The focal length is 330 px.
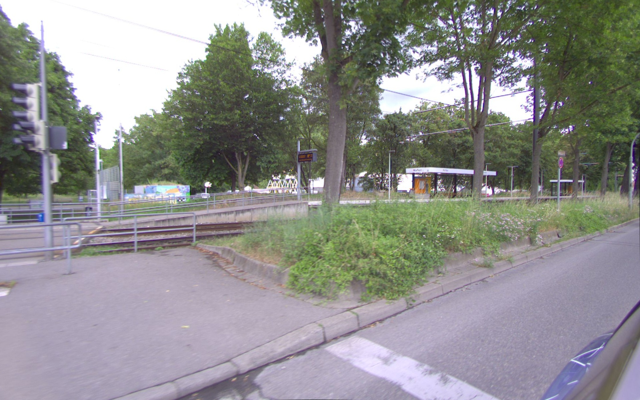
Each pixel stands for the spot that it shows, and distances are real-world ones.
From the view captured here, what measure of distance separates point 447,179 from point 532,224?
1258 inches

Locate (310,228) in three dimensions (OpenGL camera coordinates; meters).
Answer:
(-0.09, -0.53, -5.71)

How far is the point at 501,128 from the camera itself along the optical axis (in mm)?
45772

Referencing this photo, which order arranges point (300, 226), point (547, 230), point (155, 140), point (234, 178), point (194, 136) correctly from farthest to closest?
point (155, 140)
point (234, 178)
point (194, 136)
point (547, 230)
point (300, 226)

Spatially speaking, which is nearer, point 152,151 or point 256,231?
point 256,231

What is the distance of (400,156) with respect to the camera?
112ft

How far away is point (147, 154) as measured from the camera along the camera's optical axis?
173 feet

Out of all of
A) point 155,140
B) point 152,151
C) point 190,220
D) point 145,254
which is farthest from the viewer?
point 152,151

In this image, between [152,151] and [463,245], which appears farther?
[152,151]

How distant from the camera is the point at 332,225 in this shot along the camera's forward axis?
17.5ft

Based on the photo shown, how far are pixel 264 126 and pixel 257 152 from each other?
6.91 ft

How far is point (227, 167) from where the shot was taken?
25.3 meters

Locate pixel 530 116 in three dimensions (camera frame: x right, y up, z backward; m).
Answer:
(12.57, 4.49, -19.36)

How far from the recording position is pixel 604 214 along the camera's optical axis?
1564 cm

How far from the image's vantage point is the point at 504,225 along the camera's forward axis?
8.30 meters

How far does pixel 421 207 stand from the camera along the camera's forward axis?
6831 mm

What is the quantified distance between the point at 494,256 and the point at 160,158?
53.4 m

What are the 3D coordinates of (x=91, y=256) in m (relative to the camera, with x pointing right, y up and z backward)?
(-5.22, -1.36, -7.70)

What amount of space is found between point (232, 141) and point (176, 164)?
5.33 meters

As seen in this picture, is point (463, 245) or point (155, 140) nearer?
point (463, 245)

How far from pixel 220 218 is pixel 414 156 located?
90.8ft

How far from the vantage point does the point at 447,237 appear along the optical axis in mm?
6421

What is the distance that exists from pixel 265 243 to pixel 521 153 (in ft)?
182
